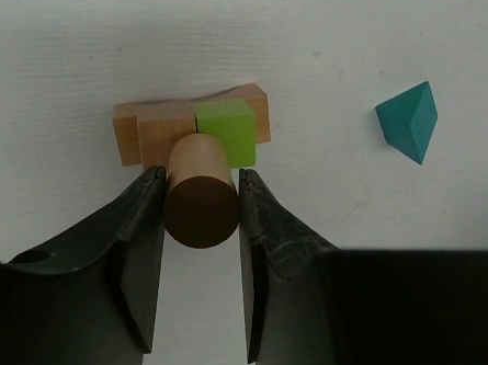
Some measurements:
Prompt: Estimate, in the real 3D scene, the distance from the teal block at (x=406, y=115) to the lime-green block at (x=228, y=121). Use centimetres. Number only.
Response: 10.6

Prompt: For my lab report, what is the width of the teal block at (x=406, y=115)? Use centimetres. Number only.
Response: 3.3

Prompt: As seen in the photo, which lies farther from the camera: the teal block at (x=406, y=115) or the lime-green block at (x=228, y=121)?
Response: teal block

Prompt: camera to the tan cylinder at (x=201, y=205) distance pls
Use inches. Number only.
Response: 5.2

